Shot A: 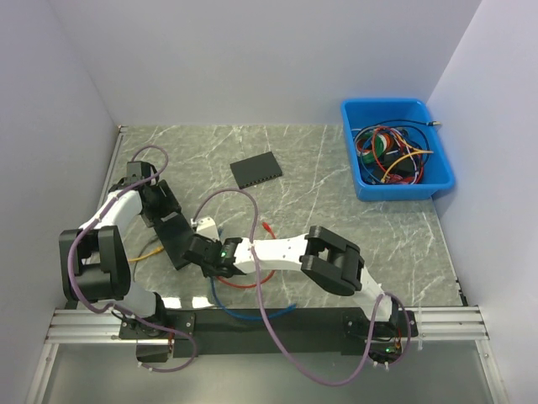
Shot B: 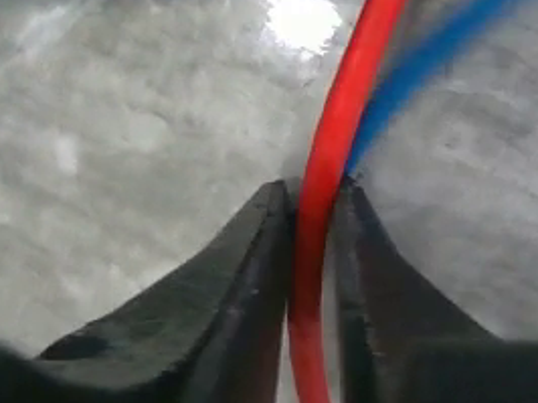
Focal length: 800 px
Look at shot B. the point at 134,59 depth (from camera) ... 0.153 metres.
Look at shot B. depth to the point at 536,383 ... 0.033 metres.
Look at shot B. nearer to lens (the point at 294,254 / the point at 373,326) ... The point at 373,326.
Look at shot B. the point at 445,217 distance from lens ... 0.148 metres.
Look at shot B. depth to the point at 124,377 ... 0.064 metres.
